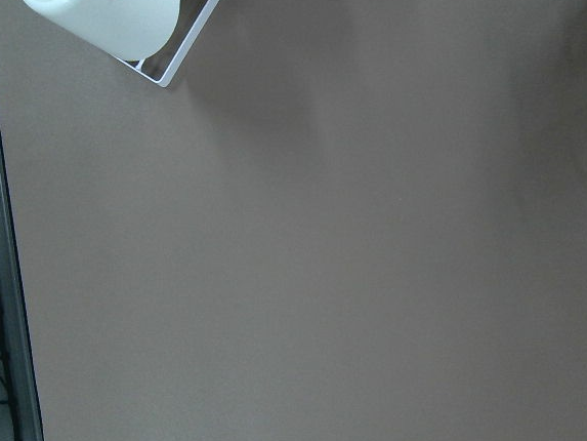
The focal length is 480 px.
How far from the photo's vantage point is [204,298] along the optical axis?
1.368 ft

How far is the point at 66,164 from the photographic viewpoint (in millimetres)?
437

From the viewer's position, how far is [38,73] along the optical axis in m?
0.441

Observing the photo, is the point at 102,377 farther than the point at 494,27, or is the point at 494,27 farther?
the point at 102,377

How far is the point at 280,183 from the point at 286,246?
0.179 feet

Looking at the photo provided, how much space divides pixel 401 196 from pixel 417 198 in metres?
0.013

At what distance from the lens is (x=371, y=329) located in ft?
1.298

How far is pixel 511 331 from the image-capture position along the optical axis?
38.0 centimetres

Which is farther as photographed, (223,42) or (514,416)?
(223,42)

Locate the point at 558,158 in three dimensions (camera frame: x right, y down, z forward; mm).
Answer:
(208, -49, 375)

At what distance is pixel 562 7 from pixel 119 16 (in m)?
0.333

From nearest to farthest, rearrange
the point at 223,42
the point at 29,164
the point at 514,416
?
1. the point at 514,416
2. the point at 223,42
3. the point at 29,164

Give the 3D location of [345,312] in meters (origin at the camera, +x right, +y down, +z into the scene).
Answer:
(0.044, 0.077, 0.399)

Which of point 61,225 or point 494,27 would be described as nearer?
point 494,27

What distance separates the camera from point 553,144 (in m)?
0.376

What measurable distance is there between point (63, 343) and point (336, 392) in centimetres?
25.3

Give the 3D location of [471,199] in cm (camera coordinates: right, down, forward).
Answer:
(14.3, -1.7, 38.4)

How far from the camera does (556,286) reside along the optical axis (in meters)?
0.375

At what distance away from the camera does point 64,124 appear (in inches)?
17.21

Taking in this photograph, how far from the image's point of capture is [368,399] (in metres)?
0.396

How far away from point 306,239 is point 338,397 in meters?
0.134

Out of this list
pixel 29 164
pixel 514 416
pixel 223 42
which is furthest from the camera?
pixel 29 164

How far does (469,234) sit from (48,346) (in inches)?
15.23
